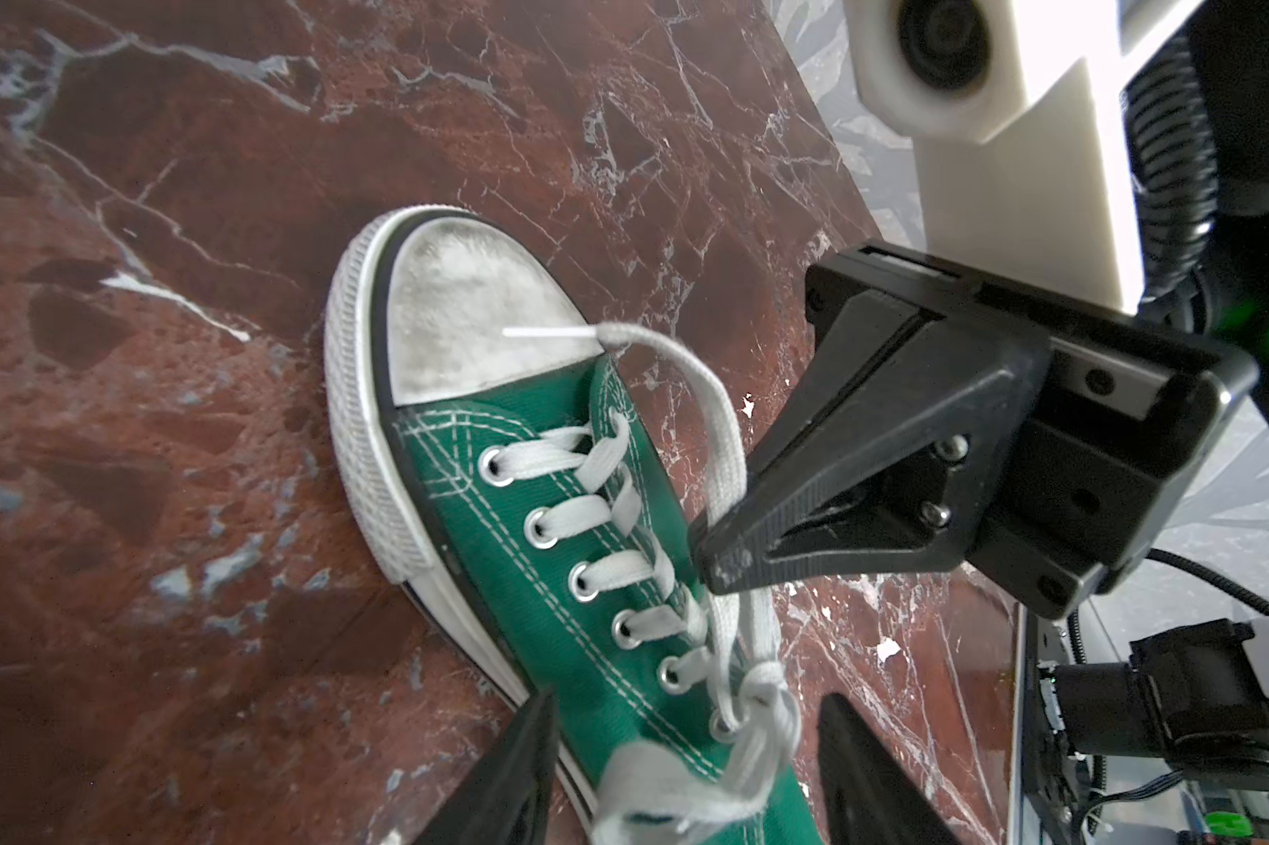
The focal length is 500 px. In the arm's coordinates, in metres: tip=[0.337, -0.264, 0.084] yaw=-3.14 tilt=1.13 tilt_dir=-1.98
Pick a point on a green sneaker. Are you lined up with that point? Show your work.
Green sneaker: at (510, 492)
Spot straight below the gripper: (579, 730)
Gap right in the picture ≈ -0.028 m
Gap up in the picture ≈ 0.048 m
Picture right, in the arm's axes = (cos(yaw), sin(yaw)) = (cos(-3.14), sin(-3.14)) = (-1.000, -0.002)
Picture up, in the arm's axes = (-sin(yaw), cos(yaw)) = (0.002, -1.000)
Move = gap right * picture right + gap up * picture up = -0.028 * (-1.000, -0.002) + 0.048 * (0.002, -1.000) = (0.028, -0.048) m
Target = tip + move = (0.337, -0.264) + (0.028, -0.048) = (0.365, -0.312) m
Distance to move = sqrt(0.028^2 + (-0.048)^2) = 0.056 m
Lined up (within 0.02 m)? 0.056 >= 0.02, so no
